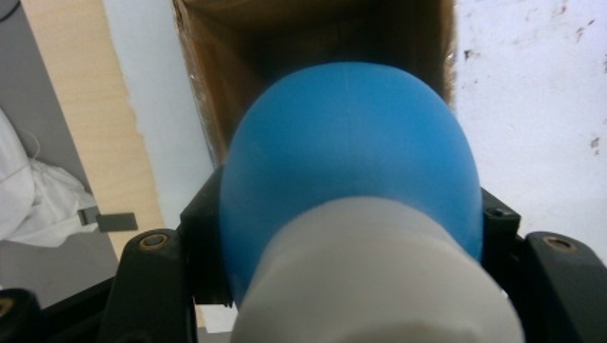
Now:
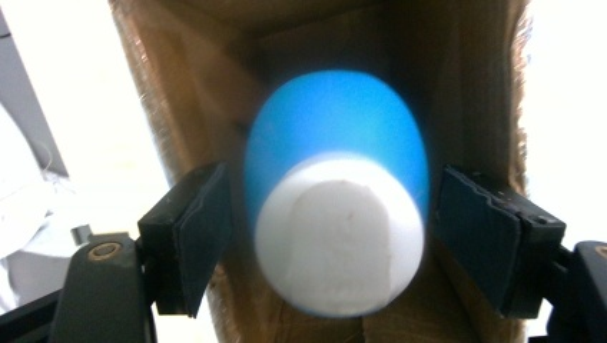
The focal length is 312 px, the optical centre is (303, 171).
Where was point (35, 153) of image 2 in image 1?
[21, 142]
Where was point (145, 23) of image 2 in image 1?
[197, 40]
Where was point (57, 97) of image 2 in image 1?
[74, 88]
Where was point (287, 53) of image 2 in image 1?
[284, 56]
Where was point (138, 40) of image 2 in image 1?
[195, 53]
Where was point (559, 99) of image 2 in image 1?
[508, 101]
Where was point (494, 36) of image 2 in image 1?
[433, 57]
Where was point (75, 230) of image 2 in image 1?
[81, 212]
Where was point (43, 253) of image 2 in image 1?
[29, 243]
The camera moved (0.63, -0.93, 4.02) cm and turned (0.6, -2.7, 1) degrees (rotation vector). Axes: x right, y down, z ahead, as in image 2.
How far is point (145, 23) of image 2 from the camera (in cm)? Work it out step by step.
In image 1: (197, 40)
Lens distortion: small
Corrected for the turn = (197, 40) rotated by (-0.6, 2.7, -1) degrees = (211, 47)
Disparity in x = 211 - 145 = 66 px
Pixels from centre = 211 - 303 = -92 px
Depth = (focal length * move right - pixels from centre * move ahead) / disparity = (312 * 0.63 - (-92) * 4.02) / 66 = (196.56 - (-369.84)) / 66 = 566.4 / 66 = 8.6 cm
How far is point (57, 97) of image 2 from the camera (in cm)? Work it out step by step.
In image 1: (74, 88)
Lens distortion: small
Corrected for the turn = (74, 88) rotated by (-0.6, 2.7, -1) degrees = (95, 98)
Disparity in x = 95 - 57 = 38 px
Pixels from centre = 95 - 303 = -208 px
Depth = (focal length * move right - pixels from centre * move ahead) / disparity = (312 * 0.63 - (-208) * 4.02) / 38 = (196.56 - (-836.16)) / 38 = 1032.72 / 38 = 27.2 cm
